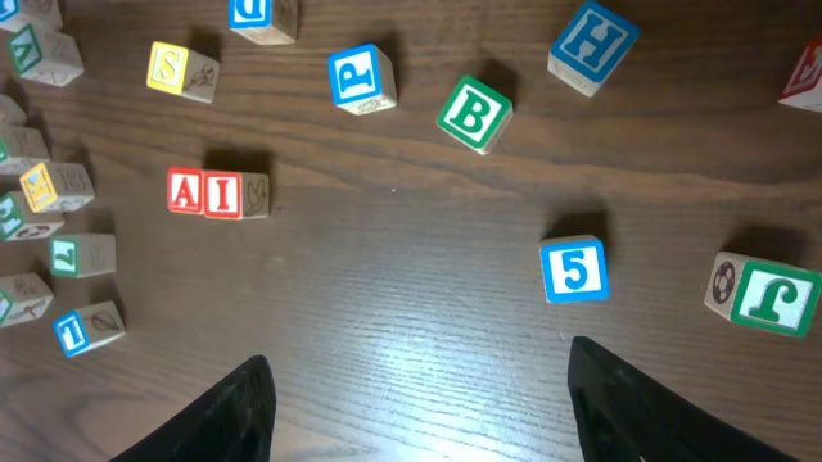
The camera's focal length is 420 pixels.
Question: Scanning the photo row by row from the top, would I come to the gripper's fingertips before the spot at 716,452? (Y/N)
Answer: Y

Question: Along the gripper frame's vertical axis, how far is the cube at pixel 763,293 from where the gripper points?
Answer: down by 3.4 cm

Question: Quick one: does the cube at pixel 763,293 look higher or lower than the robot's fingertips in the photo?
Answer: higher

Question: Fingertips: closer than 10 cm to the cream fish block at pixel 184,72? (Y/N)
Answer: N

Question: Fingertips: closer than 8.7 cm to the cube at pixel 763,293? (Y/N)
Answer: N

